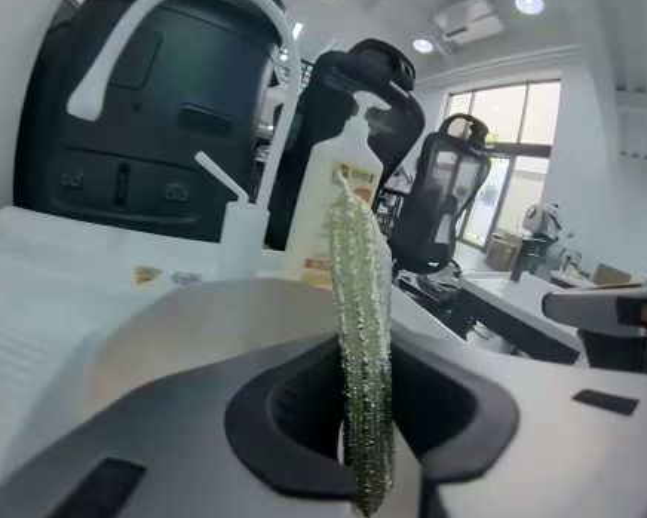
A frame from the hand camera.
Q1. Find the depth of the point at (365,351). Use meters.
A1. About 0.078 m.

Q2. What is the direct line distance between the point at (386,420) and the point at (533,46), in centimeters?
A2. approx 591.9 cm

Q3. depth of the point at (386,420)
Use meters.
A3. About 0.085 m from the camera.

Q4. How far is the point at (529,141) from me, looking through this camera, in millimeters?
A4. It's 3053 mm away.

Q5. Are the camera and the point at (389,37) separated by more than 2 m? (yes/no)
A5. yes

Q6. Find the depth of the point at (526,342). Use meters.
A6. 0.417 m from the camera.

